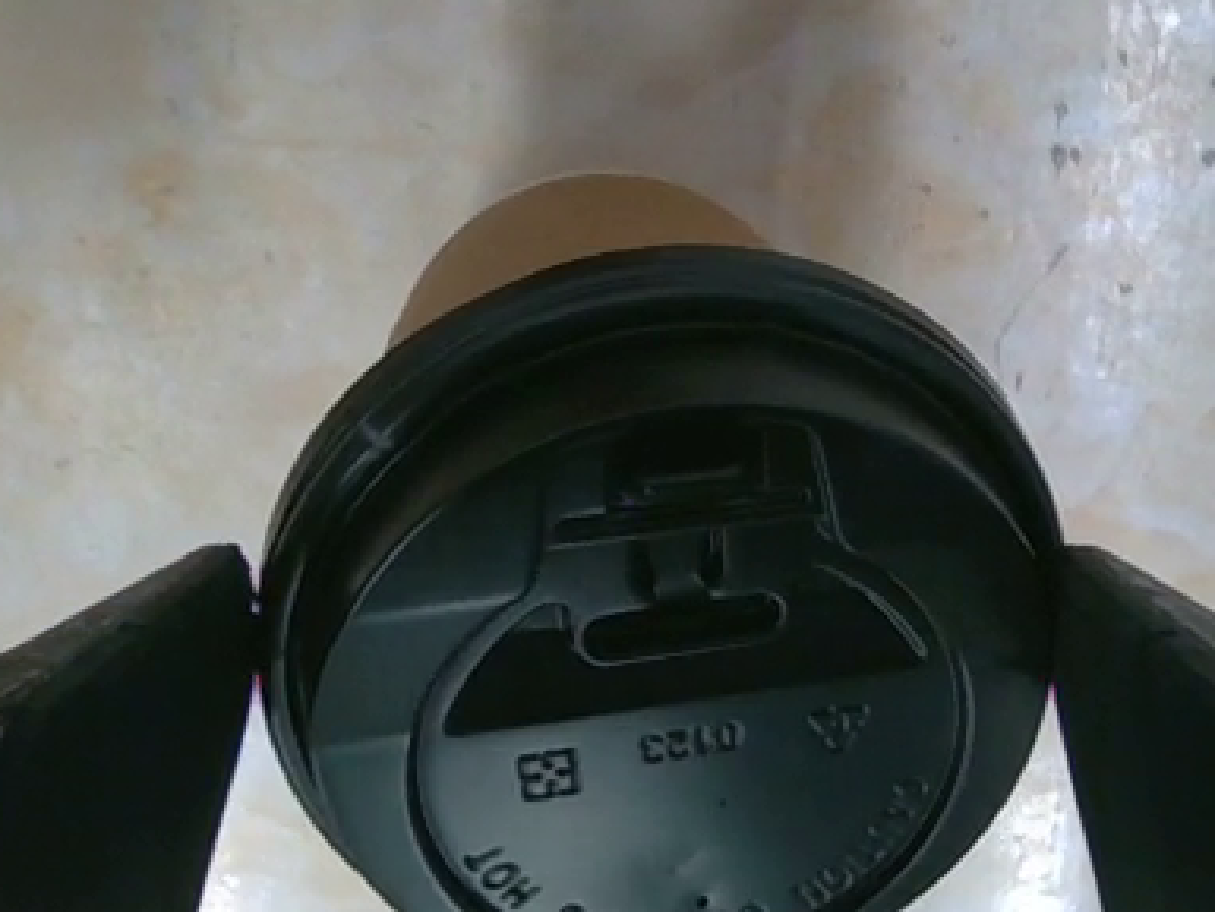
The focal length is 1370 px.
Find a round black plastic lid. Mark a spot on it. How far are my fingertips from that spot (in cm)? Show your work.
Where the fingertips would meet: pixel (649, 570), depth ≈ 14.9 cm
Round black plastic lid: pixel (661, 544), depth ≈ 12.9 cm
Forward = object depth - fingertip depth = 12.9 - 14.9 = -2.0 cm
Right of the fingertips ≈ 0.2 cm
Down from the fingertips ≈ -0.5 cm
Total distance = √(forward² + right² + down²) = √((-2.0)² + 0.2² + (-0.5)²) = 2.1 cm
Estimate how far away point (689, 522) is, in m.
0.129
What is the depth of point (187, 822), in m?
0.125
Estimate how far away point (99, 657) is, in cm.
10.6
